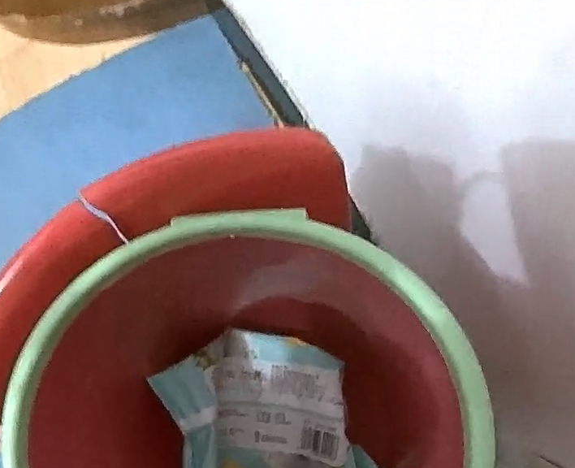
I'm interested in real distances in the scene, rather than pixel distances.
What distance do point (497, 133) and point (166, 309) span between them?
238 mm

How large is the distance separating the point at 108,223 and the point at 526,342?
0.30 metres

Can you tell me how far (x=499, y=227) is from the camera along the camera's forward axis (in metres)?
0.32

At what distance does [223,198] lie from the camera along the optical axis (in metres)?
0.27

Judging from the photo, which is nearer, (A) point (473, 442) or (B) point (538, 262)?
(A) point (473, 442)

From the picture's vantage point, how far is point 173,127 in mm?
783

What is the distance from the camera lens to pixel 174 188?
0.26 metres

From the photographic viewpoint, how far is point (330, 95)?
0.52 m

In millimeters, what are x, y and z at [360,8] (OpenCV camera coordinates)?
(58, -174, 351)

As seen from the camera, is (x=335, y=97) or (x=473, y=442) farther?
(x=335, y=97)

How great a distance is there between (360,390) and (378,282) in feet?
0.60

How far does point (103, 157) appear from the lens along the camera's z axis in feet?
2.54

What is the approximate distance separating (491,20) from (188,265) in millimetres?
218

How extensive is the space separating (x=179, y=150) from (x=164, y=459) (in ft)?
0.81

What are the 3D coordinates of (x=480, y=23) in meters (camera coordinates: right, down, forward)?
(0.101, -0.115, 0.232)

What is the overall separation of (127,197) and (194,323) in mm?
151

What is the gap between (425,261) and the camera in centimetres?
48.6

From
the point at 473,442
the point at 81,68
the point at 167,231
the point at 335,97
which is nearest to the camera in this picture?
the point at 473,442

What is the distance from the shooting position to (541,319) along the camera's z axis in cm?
30.4

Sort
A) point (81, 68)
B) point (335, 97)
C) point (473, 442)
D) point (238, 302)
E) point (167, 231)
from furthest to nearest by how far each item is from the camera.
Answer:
1. point (81, 68)
2. point (335, 97)
3. point (238, 302)
4. point (167, 231)
5. point (473, 442)

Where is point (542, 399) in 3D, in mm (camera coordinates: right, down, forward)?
(202, 116, 335)

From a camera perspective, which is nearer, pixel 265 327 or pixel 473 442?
pixel 473 442

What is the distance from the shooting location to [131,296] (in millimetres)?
279
